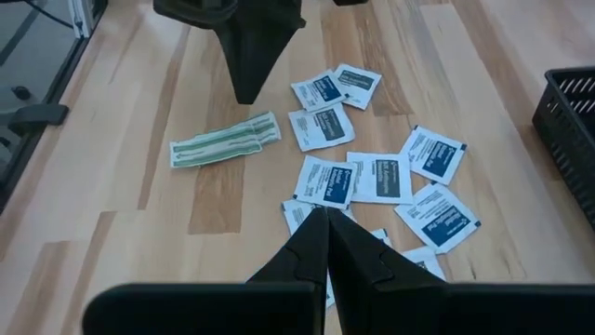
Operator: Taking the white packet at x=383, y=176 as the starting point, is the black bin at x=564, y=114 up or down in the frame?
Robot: Up
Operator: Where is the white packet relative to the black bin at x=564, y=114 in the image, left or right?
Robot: Left
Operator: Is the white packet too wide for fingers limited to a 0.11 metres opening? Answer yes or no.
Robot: No
